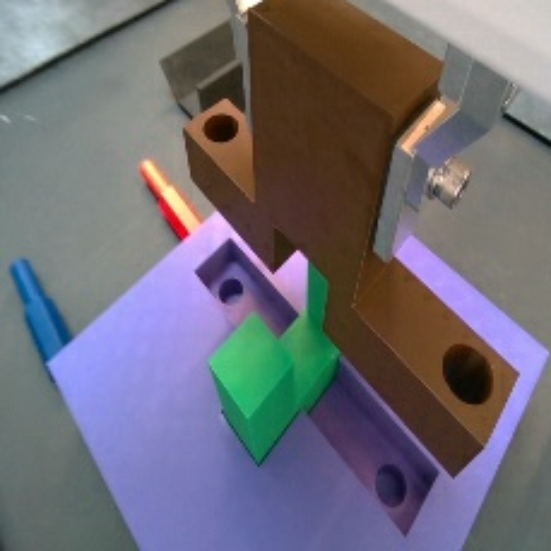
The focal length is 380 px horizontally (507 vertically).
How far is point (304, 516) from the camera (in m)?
0.198
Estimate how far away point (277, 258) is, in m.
0.195
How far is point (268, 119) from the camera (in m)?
0.146
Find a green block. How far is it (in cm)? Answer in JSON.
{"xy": [253, 374], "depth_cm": 17.7}
